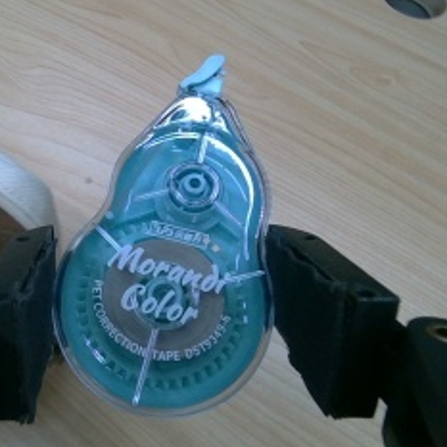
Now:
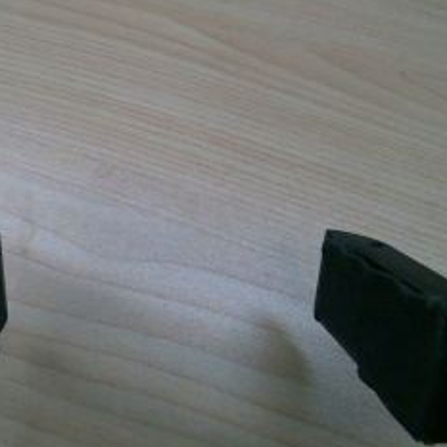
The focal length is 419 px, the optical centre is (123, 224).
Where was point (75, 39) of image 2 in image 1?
[388, 205]
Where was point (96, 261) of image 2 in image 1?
hidden
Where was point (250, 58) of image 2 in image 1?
out of view
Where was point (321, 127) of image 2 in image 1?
out of view
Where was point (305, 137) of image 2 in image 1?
out of view
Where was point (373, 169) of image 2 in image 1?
out of view
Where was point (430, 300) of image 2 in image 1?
on the gripper
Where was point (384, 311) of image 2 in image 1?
on the gripper
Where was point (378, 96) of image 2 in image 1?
out of view
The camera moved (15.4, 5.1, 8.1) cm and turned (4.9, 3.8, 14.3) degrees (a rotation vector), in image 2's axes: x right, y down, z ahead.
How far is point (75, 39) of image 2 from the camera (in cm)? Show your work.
Match in image 1: (388, 205)
Lens distortion: small
With the camera's turn undone = (388, 205) rotated by (-4.9, -3.8, -14.3) degrees = (341, 182)
Parallax in x = 341 − 75 = 266 px
Pixels from centre = 341 − 123 = 218 px
Depth = (focal length × move right − pixels from centre × move ahead) ÷ parallax = (419 × 15.4 − 218 × 8.1) ÷ 266 = (6452.6 − 1765.8) ÷ 266 = 4686.8 ÷ 266 = 17.6 cm
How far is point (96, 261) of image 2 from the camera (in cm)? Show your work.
Match in image 1: hidden, so can't triangulate
Depth by eye ≈ 12.4 cm
